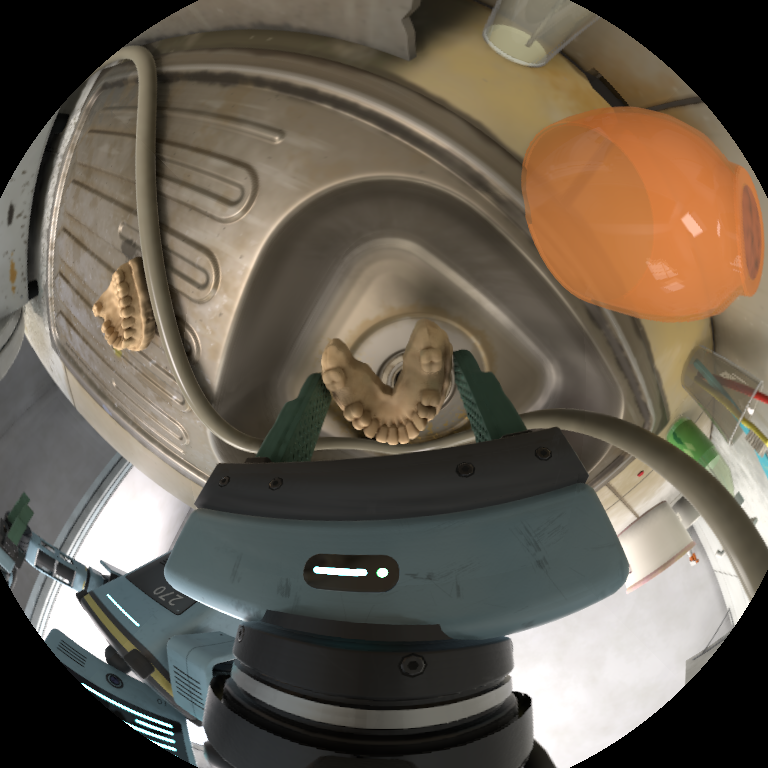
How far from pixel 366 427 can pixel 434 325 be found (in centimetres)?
6.8

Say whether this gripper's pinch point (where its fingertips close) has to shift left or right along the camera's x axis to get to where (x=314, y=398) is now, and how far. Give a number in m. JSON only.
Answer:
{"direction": "left", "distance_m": 0.040}

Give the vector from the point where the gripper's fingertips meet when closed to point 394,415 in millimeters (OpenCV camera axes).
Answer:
(3, 24, 1)

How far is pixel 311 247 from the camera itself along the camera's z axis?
0.562 feet

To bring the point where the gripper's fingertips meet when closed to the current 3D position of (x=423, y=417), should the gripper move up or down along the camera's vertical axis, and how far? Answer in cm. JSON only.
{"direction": "down", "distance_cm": 2.3}

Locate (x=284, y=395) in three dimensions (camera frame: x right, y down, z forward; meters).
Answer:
(-0.129, 0.015, 0.317)

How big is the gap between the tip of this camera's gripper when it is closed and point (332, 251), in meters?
0.134

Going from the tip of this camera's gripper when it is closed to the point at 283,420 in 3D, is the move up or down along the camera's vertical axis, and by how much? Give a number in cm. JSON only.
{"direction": "down", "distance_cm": 2.2}

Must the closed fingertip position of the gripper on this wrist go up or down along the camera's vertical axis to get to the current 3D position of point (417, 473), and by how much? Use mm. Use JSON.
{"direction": "down", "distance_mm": 27}

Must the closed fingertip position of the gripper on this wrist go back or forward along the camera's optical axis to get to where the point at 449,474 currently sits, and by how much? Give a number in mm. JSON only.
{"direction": "back", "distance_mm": 96}

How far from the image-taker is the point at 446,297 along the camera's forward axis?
0.819 feet

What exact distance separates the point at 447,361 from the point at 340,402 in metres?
0.067

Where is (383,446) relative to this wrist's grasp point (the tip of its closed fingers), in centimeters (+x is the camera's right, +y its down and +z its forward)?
(-0.4, 9.0, 19.1)

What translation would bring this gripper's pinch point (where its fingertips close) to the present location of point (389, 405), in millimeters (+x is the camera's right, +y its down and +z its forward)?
(0, 18, 2)

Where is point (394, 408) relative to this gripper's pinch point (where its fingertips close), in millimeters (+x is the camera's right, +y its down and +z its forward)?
(3, 20, 2)

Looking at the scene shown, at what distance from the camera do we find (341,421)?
1.118 feet

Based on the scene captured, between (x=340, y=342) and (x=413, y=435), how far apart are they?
0.218 feet

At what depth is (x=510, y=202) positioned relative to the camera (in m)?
0.100

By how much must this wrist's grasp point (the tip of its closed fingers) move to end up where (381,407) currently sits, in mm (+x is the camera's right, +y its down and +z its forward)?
(-5, 19, 0)

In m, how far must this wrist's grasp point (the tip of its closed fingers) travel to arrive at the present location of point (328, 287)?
0.140
